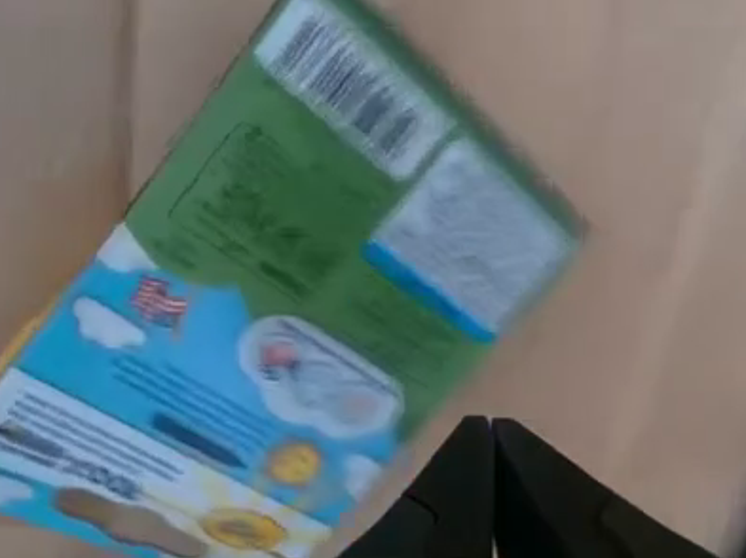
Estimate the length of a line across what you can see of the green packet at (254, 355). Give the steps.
Real size ≈ 11.7 cm
Edges: (110, 546), (451, 95)
Size in the image = √((451 − 110)² + (546 − 95)²) = 565 px
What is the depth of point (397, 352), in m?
0.127
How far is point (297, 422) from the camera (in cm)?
12.7
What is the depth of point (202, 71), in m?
0.121
